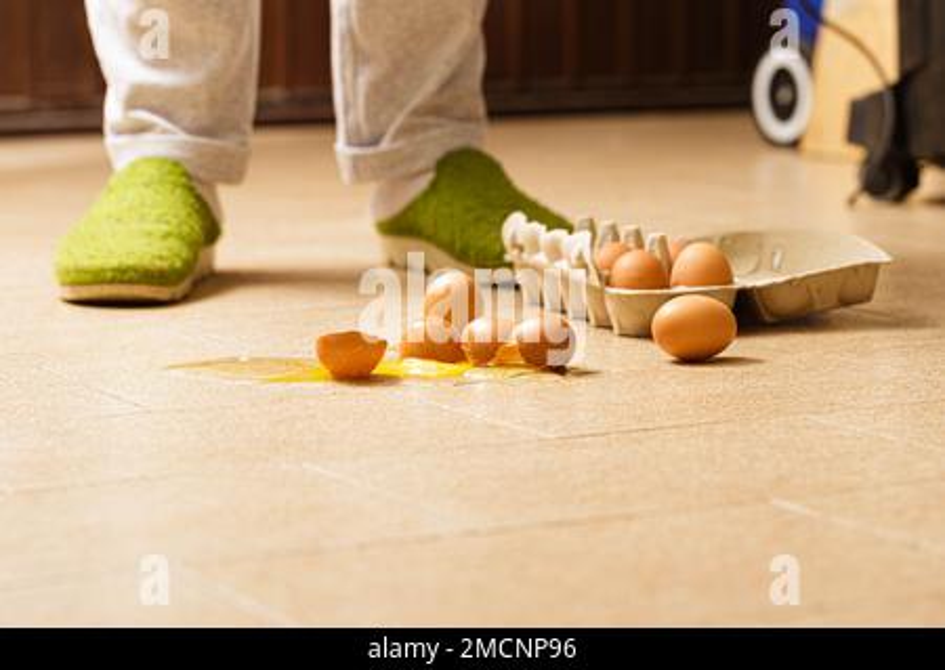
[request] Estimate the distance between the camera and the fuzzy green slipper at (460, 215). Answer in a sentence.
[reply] It's about 2.40 m away.
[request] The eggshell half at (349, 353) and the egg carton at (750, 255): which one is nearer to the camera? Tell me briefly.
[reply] Should be the eggshell half.
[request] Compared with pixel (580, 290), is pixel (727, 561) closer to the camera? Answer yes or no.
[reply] yes
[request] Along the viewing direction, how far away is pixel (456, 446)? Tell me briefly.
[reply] Somewhere near 1.78 m.
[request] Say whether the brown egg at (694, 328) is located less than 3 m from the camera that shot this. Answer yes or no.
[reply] yes
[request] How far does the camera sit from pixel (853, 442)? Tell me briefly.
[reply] About 1.79 m from the camera.
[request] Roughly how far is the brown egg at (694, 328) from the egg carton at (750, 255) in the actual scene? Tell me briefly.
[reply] About 0.28 m apart.
